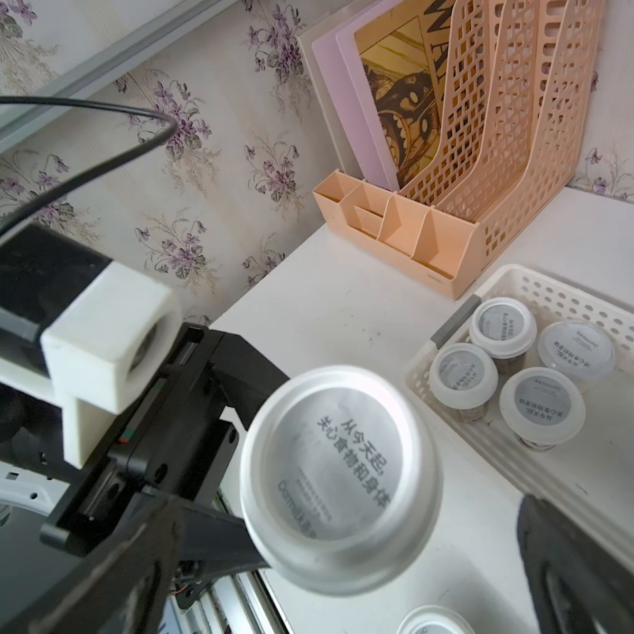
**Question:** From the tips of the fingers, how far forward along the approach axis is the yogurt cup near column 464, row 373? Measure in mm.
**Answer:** Around 265 millimeters

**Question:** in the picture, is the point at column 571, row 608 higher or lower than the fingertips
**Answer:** Lower

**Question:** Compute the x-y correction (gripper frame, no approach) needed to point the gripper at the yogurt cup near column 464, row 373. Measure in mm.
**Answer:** Right by 132 millimeters; down by 142 millimeters

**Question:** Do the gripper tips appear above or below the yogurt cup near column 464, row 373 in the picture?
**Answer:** Below

